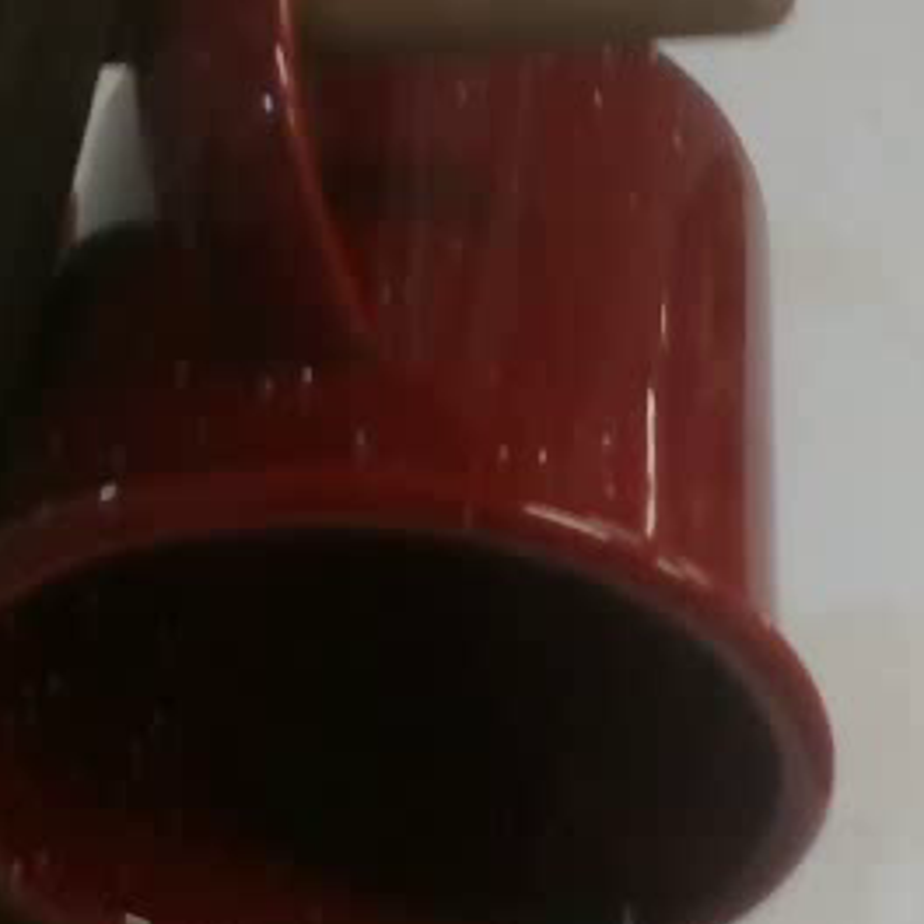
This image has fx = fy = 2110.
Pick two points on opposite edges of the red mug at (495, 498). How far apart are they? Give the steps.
Physical span ≈ 7.9 cm
Opposite edges: (53, 340), (768, 597)
Span in pixels = √((768 − 53)² + (597 − 340)²) = 760 px
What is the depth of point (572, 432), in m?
0.206
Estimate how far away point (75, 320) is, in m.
0.223
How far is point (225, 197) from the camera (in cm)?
19.4
